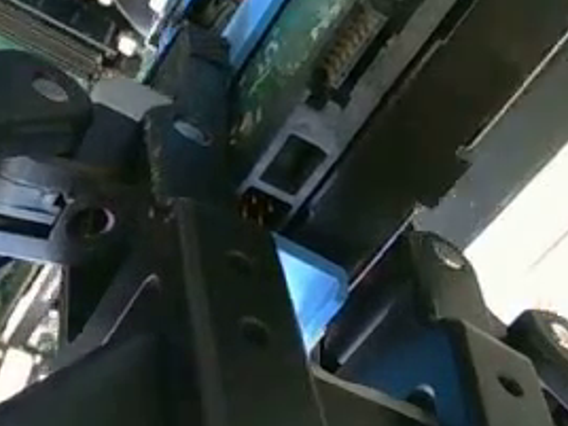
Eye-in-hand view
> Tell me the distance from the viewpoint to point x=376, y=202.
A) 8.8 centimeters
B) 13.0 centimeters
B
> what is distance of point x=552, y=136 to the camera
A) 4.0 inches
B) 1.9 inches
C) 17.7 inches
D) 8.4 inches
D
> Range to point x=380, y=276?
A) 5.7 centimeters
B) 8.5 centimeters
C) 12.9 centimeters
C
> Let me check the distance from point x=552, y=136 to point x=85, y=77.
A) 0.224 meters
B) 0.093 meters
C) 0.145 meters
A
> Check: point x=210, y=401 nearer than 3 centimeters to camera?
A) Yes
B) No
B
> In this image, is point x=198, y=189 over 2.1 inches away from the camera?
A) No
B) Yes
B
